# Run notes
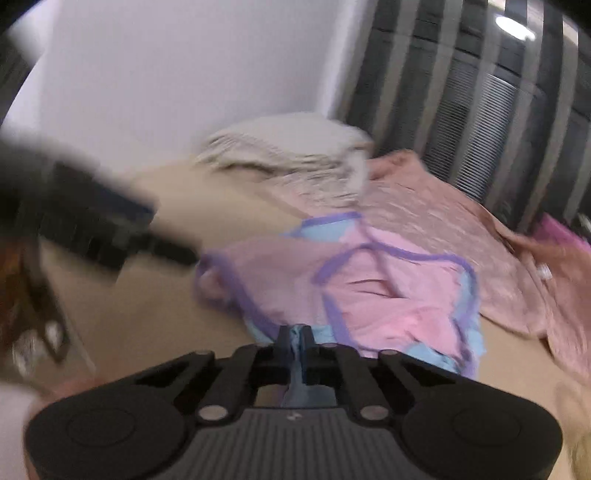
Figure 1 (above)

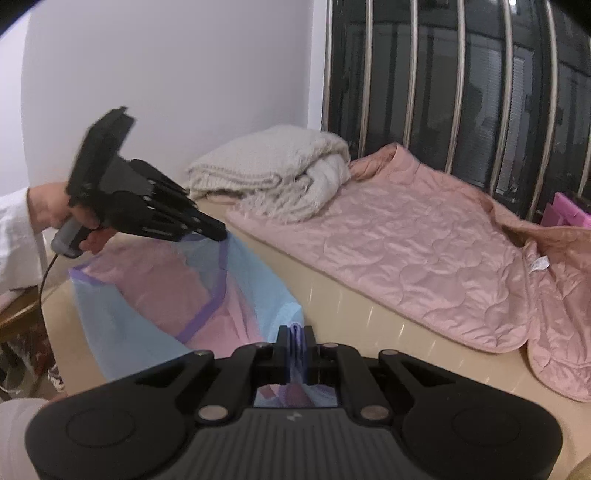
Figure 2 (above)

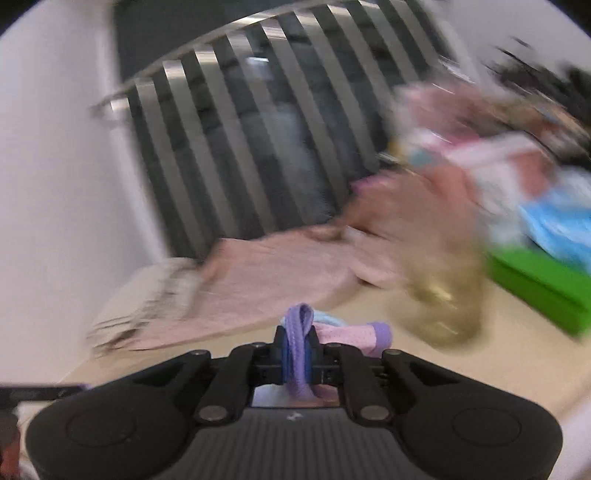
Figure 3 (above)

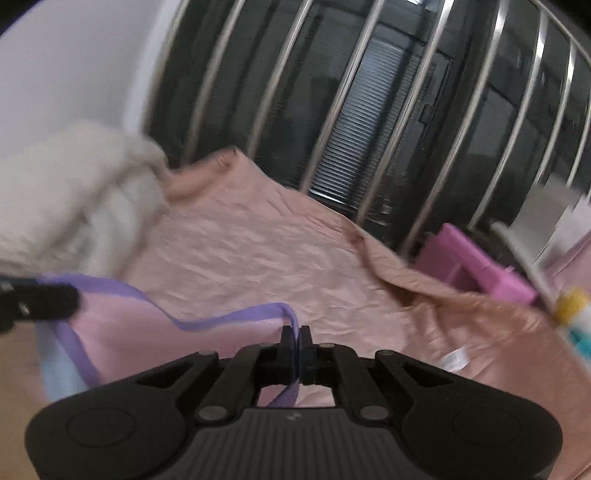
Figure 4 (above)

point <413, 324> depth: 0.35 meters
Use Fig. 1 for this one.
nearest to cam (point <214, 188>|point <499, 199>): point <214, 188>
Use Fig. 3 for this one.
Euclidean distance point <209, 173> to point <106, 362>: 0.71 meters
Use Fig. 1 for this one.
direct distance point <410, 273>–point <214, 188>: 0.33 meters
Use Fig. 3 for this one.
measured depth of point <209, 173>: 0.92 meters
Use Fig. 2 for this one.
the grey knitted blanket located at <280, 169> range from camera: 0.45 meters
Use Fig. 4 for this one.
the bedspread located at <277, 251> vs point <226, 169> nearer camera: the bedspread located at <277, 251>
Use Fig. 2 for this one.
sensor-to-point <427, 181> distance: 0.65 meters
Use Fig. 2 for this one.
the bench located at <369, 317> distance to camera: 0.27 meters
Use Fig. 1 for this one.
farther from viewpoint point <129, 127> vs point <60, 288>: point <129, 127>
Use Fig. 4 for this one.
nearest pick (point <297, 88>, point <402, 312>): point <402, 312>
